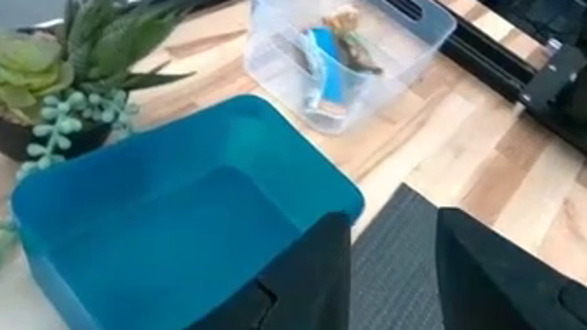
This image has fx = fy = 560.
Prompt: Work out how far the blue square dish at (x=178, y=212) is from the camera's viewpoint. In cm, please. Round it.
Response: 41 centimeters

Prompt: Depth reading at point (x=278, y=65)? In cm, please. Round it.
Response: 53 centimeters

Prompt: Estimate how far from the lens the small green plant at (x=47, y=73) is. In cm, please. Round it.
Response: 37 centimeters

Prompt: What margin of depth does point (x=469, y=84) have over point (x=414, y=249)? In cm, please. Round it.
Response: 20 centimeters

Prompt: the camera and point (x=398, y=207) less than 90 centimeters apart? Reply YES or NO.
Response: YES

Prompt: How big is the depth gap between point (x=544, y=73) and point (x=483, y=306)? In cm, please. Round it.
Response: 60 centimeters

